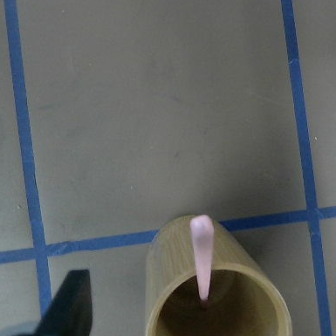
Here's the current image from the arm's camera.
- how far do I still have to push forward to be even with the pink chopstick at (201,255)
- about 0.8 centimetres
